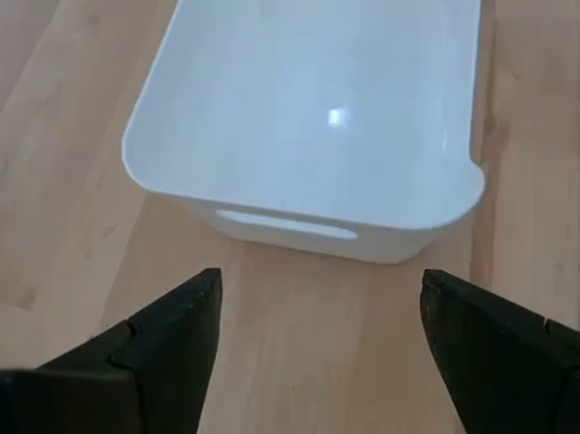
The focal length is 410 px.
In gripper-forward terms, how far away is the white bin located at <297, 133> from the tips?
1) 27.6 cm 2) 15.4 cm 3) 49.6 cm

2)

